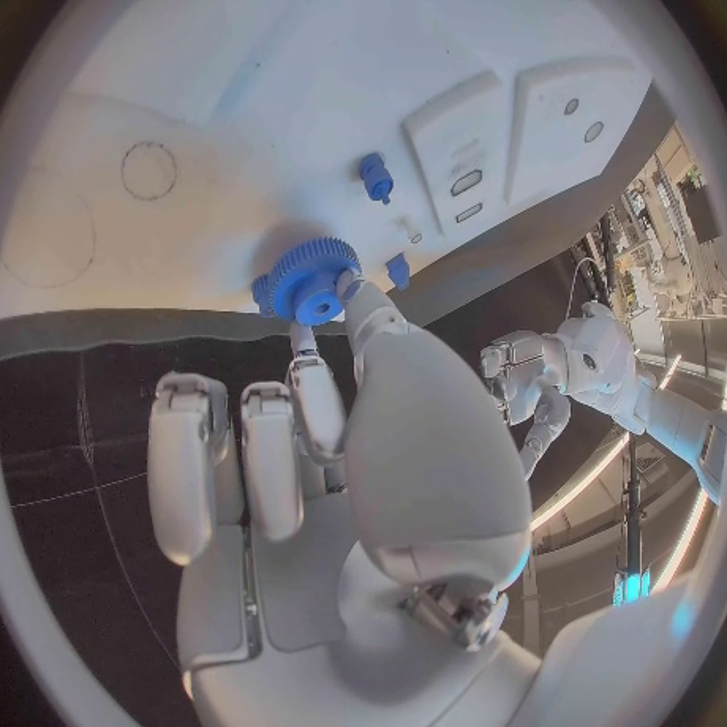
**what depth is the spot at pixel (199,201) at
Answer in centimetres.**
6.7 cm

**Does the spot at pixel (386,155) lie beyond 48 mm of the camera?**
yes

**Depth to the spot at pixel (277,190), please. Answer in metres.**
0.085 m

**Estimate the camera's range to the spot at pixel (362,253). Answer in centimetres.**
16.9 cm

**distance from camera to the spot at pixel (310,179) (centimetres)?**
8.8 cm

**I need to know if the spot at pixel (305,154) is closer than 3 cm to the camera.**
no

